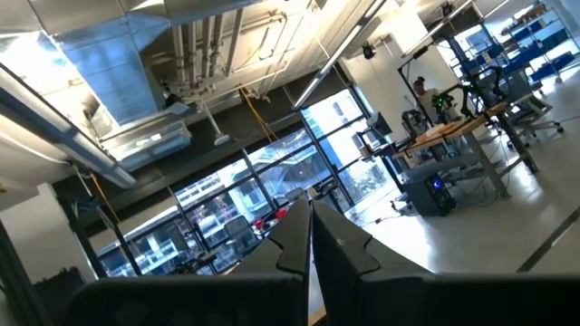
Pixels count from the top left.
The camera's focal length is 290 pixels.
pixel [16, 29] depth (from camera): 1.9 m.
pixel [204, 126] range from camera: 5.0 m.
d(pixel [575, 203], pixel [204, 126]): 4.8 m.
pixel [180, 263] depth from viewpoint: 4.6 m.
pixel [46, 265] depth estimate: 3.5 m.
